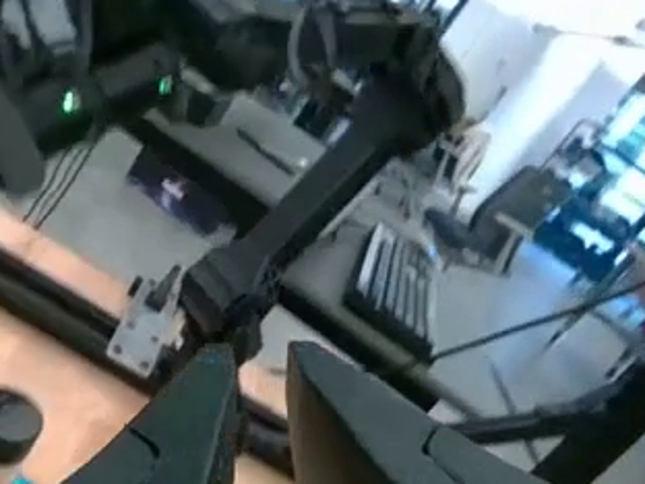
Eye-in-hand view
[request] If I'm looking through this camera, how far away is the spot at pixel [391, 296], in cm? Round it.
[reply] approx. 106 centimetres
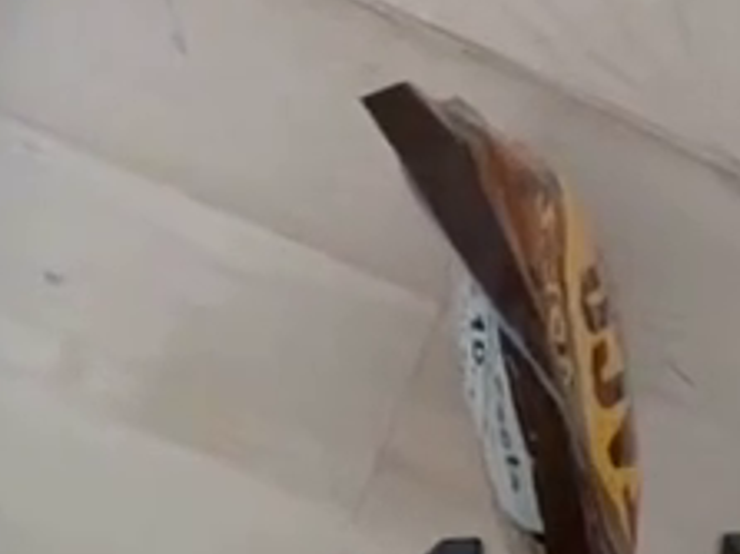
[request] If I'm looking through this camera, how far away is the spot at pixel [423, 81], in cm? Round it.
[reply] approx. 20 centimetres
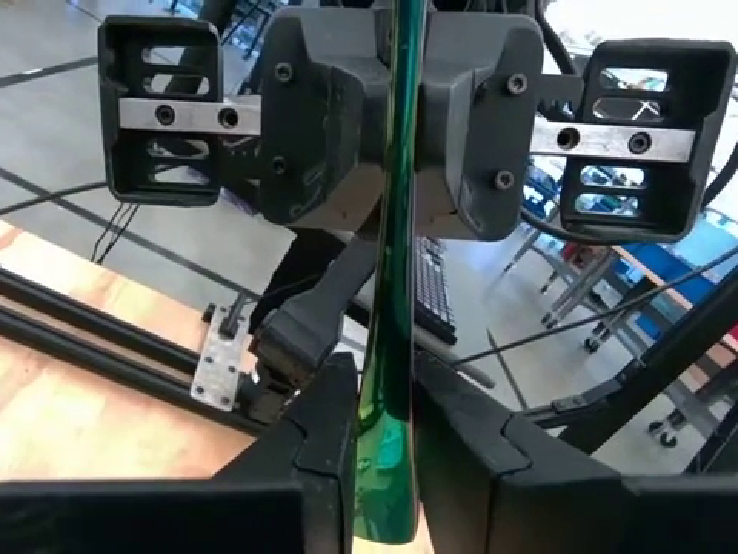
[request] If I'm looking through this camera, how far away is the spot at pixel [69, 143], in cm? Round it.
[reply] approx. 250 centimetres
